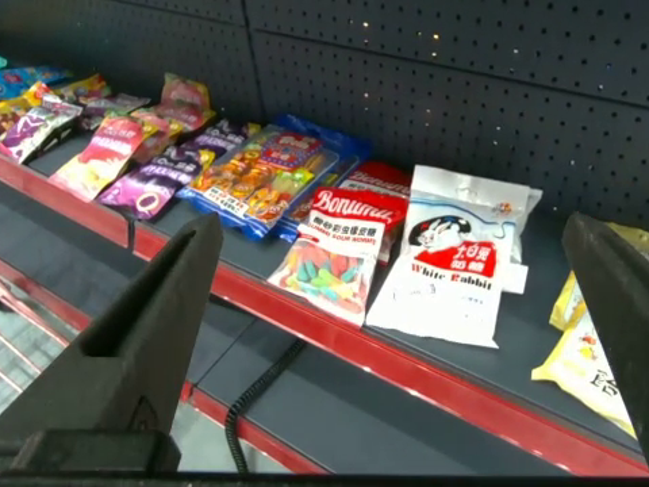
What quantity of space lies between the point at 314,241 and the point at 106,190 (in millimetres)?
364

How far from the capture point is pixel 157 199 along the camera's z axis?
2.126ft

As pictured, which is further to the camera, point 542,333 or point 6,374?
point 6,374

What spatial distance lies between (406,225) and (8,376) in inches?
40.64

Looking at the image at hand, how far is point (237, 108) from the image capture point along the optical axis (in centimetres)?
82.2

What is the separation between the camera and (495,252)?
1.594 ft

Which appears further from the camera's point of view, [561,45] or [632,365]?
[561,45]

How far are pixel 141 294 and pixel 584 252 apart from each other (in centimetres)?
10.6

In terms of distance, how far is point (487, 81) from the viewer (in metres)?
0.54

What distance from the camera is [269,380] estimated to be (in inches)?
34.42

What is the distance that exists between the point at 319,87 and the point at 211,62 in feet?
0.73

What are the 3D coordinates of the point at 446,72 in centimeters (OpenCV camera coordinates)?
(15.8, -21.8, 55.9)

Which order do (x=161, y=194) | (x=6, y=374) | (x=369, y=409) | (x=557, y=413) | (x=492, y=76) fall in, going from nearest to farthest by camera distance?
1. (x=557, y=413)
2. (x=492, y=76)
3. (x=161, y=194)
4. (x=369, y=409)
5. (x=6, y=374)

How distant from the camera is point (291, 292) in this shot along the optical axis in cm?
52.6

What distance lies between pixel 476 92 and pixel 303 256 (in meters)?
0.30

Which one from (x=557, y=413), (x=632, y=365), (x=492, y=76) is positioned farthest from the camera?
(x=492, y=76)

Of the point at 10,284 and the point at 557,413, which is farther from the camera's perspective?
the point at 10,284

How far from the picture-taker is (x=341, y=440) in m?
0.79

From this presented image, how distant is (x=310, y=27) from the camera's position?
2.054ft

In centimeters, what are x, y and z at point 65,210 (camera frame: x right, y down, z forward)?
(-39.8, -5.1, 72.2)

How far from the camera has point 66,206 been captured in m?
0.72

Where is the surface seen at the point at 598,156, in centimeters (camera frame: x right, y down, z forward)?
(33.6, -10.7, 51.9)

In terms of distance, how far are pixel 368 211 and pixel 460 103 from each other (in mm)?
195
